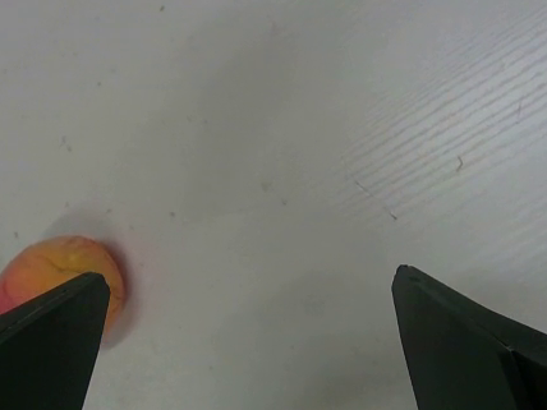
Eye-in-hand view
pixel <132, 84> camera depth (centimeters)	30.0
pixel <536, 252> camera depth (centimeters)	21.5
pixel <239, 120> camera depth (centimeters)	27.1
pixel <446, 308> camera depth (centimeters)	10.5
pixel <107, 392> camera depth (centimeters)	30.8
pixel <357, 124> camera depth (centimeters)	24.6
